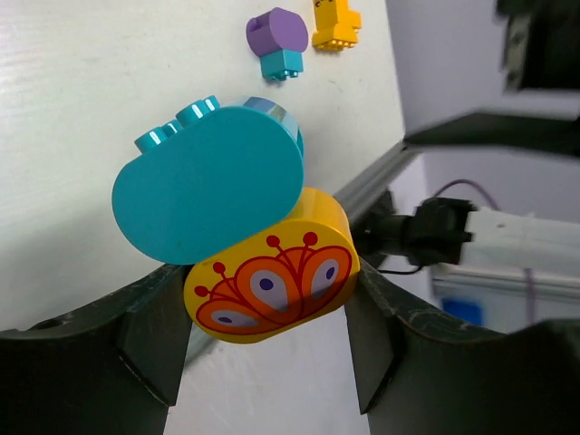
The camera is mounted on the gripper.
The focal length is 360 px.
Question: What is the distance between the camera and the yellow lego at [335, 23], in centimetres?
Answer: 42.9

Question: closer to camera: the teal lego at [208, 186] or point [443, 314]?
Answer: point [443, 314]

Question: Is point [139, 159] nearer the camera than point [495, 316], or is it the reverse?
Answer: point [139, 159]

